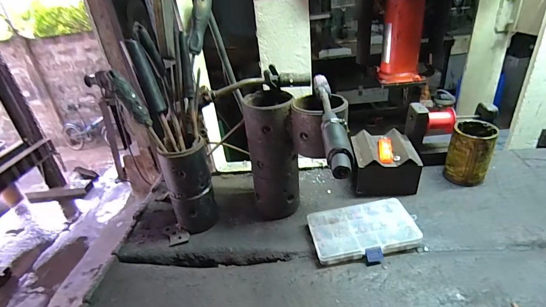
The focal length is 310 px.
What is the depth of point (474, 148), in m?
0.592
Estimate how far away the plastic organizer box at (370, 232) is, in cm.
53.2
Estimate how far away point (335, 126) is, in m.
0.408
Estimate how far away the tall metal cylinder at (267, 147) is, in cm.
57.7
